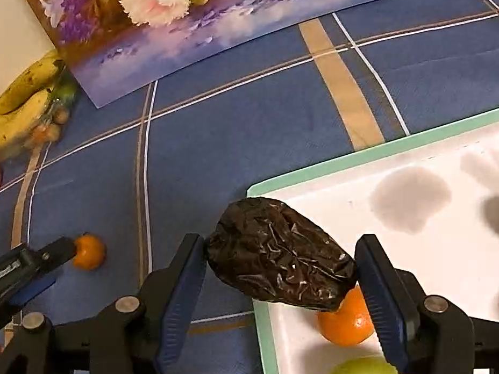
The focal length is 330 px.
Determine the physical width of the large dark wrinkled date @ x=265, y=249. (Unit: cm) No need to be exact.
3
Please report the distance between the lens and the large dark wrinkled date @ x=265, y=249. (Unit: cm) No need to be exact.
10
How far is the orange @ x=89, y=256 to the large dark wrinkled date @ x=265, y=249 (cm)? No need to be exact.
23
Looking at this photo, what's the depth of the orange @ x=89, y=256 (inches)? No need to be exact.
10
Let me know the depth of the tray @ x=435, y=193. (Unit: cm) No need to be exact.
22
